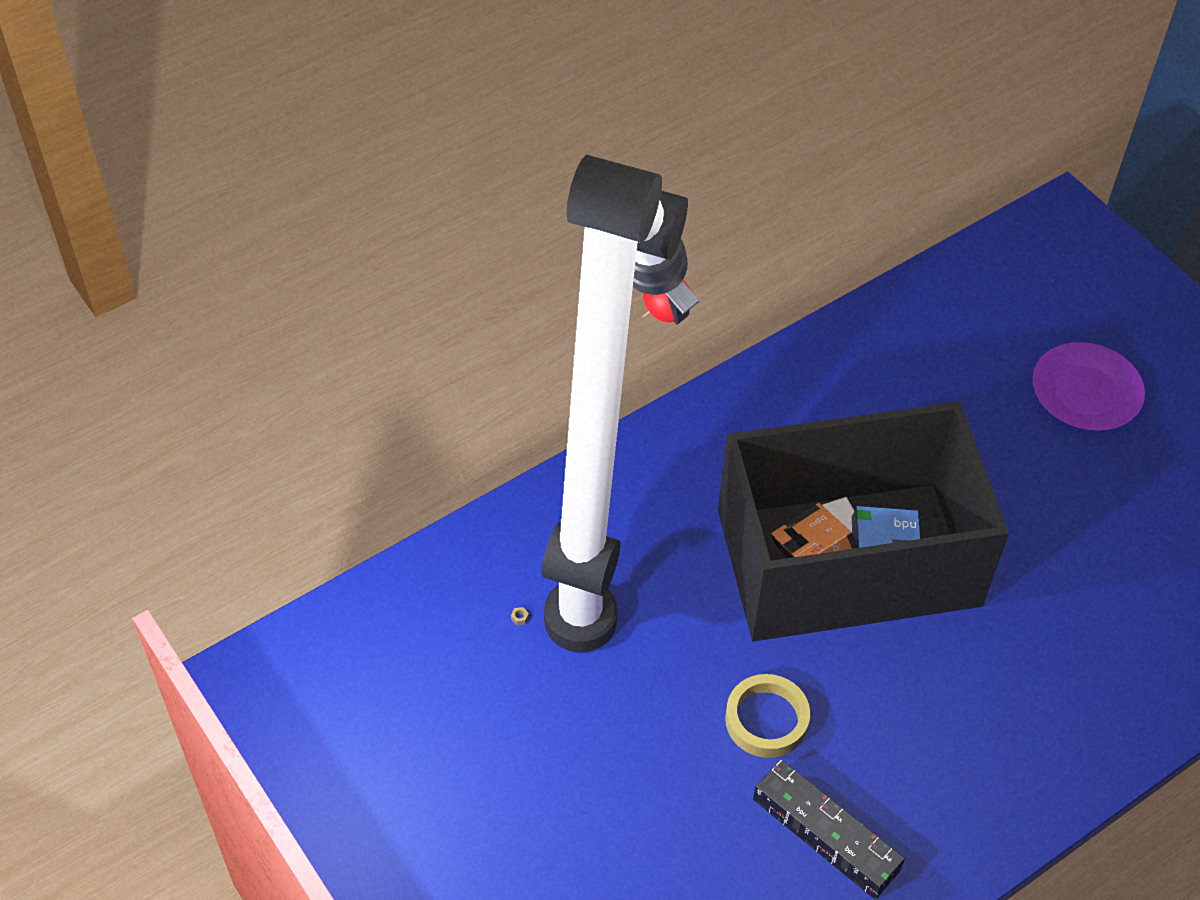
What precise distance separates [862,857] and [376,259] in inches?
72.29

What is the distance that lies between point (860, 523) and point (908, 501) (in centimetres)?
12.7

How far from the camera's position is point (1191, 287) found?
8.671 ft

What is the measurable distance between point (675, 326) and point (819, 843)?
152.2cm

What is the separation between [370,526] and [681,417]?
34.72 inches

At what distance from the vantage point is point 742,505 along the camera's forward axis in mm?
2231

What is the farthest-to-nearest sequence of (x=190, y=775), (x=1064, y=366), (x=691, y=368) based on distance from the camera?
(x=691, y=368)
(x=190, y=775)
(x=1064, y=366)

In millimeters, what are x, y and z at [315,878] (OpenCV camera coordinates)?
(-305, 460, 1972)

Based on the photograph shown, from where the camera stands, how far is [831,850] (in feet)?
6.88

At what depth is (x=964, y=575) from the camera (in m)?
2.25

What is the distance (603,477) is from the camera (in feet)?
6.74

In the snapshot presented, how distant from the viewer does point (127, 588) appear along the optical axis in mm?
3113

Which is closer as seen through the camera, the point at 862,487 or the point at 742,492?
the point at 742,492

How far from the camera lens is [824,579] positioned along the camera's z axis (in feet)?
7.21

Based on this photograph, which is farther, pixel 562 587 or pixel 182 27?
pixel 182 27

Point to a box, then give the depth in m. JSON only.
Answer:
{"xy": [828, 829], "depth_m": 2.105}

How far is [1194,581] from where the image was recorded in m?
2.35

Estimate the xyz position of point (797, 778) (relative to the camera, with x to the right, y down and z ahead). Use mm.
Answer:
(230, 383, 2142)
